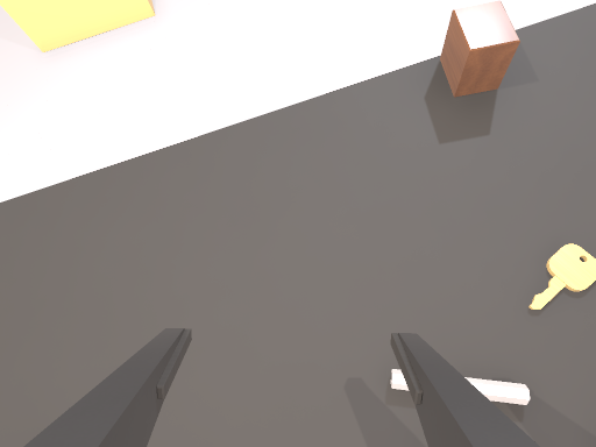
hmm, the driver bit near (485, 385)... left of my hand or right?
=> right
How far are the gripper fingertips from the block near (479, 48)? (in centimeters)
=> 21.0
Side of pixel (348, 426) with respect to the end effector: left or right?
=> right
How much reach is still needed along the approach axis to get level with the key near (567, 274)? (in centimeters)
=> 9.0
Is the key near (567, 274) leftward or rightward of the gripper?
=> right
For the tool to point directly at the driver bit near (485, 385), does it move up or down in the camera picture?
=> down
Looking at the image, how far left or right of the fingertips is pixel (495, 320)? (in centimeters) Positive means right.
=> +11.0
